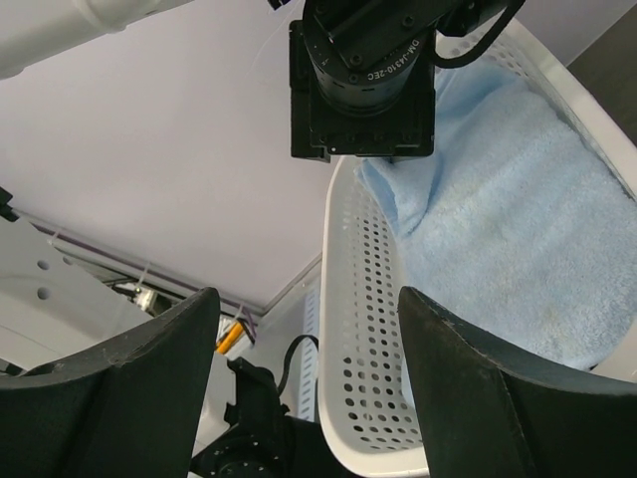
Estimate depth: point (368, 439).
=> about 256 millimeters
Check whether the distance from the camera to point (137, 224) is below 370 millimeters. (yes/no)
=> no
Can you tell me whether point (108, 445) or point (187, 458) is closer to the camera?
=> point (108, 445)
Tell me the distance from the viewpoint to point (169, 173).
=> about 518 millimeters
